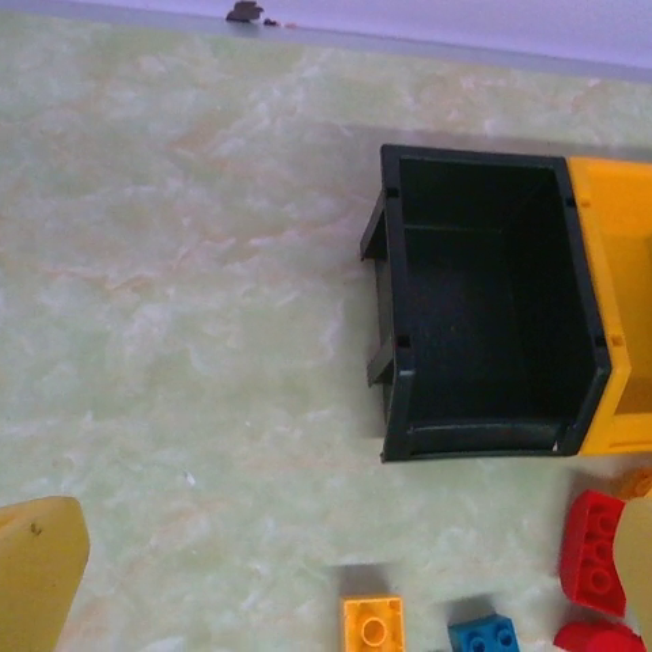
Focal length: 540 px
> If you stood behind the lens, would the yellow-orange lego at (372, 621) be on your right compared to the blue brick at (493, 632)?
no
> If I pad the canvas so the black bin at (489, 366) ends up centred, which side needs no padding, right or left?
left
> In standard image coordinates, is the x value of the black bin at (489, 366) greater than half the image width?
yes
